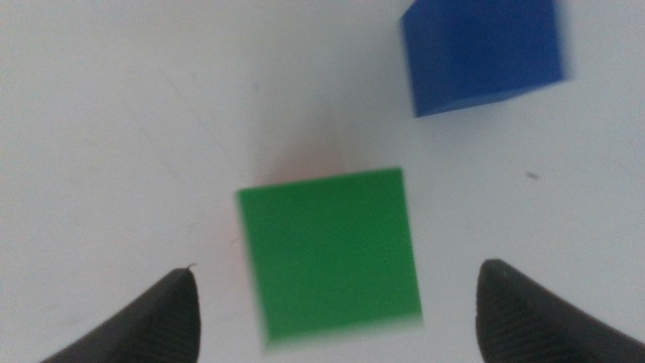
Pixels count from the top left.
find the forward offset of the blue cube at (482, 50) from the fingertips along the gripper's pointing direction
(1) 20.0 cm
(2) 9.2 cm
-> 2
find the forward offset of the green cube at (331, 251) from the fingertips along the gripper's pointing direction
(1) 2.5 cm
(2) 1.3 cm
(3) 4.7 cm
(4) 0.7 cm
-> 1
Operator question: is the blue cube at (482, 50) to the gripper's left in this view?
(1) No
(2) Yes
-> 1
